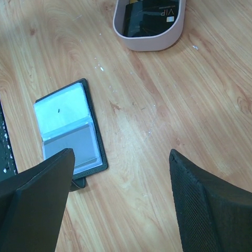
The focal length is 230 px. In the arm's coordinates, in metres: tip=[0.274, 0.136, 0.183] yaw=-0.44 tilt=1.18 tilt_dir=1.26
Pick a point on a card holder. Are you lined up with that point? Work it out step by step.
Card holder: pixel (67, 128)
Where the gripper would land if lowered vertically: (161, 173)
Offset right in the picture ≈ -0.145 m
Offset up in the picture ≈ 0.072 m
Picture right, in the arm's axes = (cos(yaw), sin(yaw)) = (cos(-0.44), sin(-0.44)) = (0.905, -0.426)
Picture up, in the arm's axes = (-sin(yaw), cos(yaw)) = (0.426, 0.905)
Move = offset right · picture right + offset up · picture up = -0.145 · (0.905, -0.426) + 0.072 · (0.426, 0.905) = (-0.101, 0.127) m
New position = tip + move = (0.274, 0.136) + (-0.101, 0.127) = (0.173, 0.263) m
Distance to move = √((-0.101)² + 0.127²) = 0.162 m
Lined up (within 0.02 m)? 0.162 ≥ 0.02, so no
